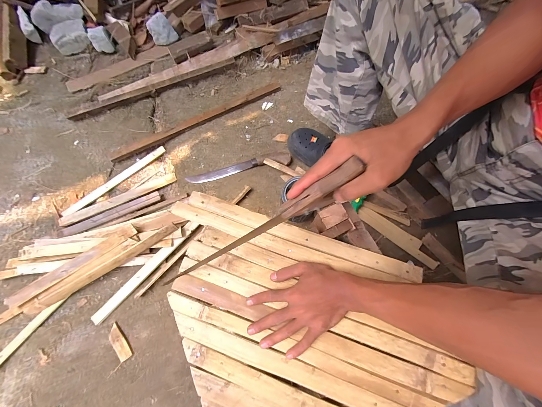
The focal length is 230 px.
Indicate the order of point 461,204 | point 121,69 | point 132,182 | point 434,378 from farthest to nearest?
point 121,69, point 132,182, point 461,204, point 434,378

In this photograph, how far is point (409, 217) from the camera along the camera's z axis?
737 millimetres

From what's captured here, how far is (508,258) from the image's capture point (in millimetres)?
343

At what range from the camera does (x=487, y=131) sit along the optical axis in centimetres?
39.3

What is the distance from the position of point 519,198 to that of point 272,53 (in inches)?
37.01

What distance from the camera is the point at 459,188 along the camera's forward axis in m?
0.448

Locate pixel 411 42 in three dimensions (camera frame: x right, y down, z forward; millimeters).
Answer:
(250, -285, 409)

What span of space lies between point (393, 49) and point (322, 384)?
1.954 ft

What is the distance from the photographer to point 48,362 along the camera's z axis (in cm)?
62.2

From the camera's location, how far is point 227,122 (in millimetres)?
859

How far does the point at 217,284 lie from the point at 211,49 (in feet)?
3.142

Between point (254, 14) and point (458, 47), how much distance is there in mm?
861

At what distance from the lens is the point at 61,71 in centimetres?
90.6

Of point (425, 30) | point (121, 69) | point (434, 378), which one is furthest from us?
point (121, 69)

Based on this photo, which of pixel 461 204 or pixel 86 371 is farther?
pixel 86 371

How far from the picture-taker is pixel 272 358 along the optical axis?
0.370m

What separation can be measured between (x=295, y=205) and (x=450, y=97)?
207 mm

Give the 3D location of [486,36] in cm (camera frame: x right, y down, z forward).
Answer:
(25.5, -19.7, 27.3)

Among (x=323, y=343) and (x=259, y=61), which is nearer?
(x=323, y=343)

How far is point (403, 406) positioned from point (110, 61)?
1.357 meters

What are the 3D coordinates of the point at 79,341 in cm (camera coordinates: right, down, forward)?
(-52.8, 38.1, 63.7)

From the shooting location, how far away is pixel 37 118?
0.855 meters
